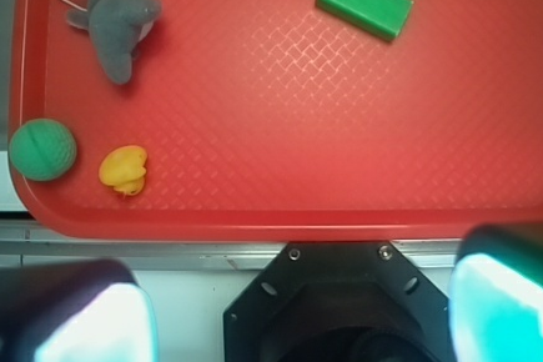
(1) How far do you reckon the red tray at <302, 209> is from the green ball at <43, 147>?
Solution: 17.1 centimetres
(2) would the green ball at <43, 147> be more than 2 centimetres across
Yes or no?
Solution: yes
